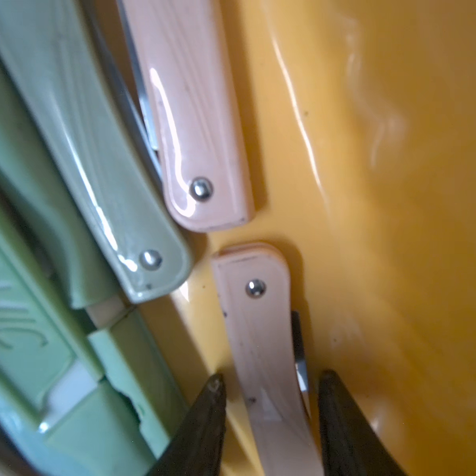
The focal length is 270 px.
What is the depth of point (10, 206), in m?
0.061
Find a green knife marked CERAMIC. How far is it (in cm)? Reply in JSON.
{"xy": [38, 33], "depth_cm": 5.3}
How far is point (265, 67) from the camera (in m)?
0.065
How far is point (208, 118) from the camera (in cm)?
5.9
